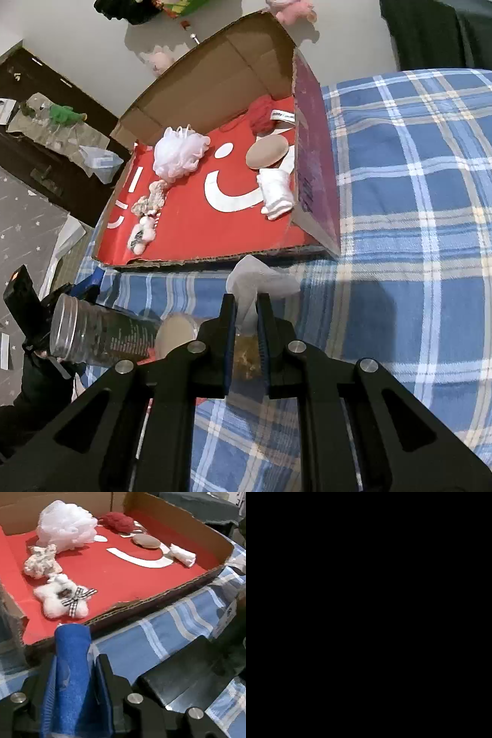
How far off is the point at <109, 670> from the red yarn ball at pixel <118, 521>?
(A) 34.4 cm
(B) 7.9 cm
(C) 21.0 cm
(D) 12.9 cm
A
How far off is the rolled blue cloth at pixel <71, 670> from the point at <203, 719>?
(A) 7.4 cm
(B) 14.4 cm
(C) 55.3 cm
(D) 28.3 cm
A
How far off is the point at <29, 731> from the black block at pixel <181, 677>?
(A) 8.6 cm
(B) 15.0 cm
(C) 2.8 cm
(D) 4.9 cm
A
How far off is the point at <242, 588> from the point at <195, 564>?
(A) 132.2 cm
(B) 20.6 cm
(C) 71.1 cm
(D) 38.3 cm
B
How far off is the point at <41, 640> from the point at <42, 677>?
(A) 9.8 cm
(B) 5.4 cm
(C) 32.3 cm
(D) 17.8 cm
B
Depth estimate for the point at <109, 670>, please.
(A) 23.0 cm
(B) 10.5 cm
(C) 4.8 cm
B
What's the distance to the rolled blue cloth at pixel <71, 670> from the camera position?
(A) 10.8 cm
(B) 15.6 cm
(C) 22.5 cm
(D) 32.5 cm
A
